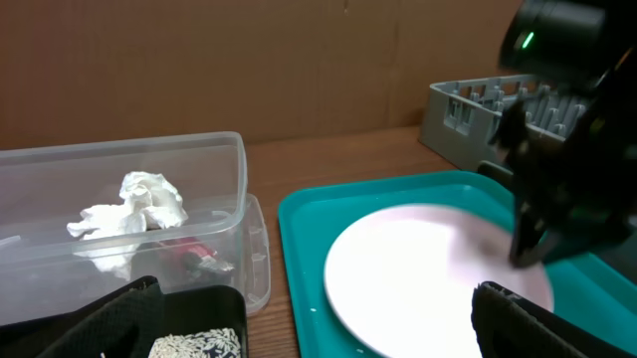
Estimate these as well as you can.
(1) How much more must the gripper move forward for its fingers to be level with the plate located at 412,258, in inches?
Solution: The plate located at 412,258: 7.7 in.
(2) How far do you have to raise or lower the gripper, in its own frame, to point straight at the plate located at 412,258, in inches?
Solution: Move the gripper 5.8 in down.
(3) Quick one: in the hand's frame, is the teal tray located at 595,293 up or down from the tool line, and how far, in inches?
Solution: Go 6.0 in down.
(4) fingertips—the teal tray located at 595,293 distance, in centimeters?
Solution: approx 33.3 cm
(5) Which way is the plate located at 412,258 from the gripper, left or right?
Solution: Right, no doubt.
